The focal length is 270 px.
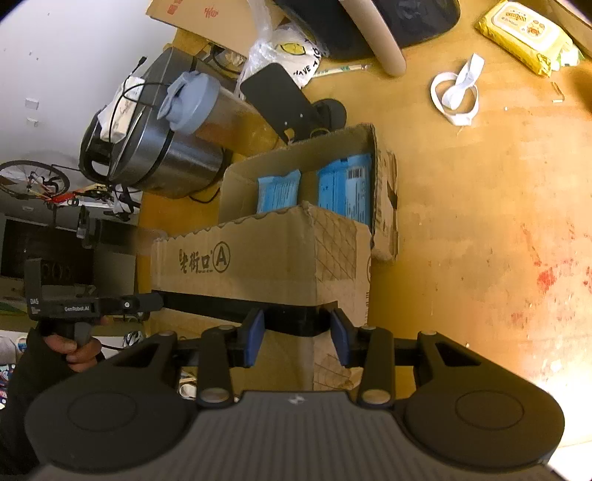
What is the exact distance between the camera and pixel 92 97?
24.05 inches

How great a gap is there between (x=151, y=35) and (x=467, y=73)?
0.82 metres

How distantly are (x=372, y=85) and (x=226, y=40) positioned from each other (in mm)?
264

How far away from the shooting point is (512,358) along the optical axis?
0.20 meters

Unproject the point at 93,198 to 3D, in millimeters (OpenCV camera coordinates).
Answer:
(-727, -173, 782)

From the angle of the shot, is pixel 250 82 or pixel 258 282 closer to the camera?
pixel 258 282

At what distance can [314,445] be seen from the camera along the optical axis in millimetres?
40

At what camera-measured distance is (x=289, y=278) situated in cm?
12.9

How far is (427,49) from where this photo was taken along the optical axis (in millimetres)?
297

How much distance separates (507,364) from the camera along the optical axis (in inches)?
7.95

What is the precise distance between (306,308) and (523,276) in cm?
25.6

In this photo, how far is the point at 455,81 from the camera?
261mm

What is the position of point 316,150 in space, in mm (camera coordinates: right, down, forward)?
(26, -108, 296)

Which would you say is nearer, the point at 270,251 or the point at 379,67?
the point at 270,251

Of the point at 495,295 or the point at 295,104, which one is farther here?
the point at 295,104

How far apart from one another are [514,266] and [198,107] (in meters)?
0.39

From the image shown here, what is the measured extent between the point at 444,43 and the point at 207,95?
0.35 meters

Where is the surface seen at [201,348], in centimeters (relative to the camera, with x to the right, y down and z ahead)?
(-2.9, 3.2, 7.7)

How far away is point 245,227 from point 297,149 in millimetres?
185

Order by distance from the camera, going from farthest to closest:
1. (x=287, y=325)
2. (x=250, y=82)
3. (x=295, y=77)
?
1. (x=295, y=77)
2. (x=250, y=82)
3. (x=287, y=325)

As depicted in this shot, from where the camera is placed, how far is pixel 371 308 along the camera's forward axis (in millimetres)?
291

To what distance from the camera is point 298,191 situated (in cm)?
33.9

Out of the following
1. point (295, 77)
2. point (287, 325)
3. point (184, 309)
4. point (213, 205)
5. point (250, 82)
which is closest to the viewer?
point (287, 325)
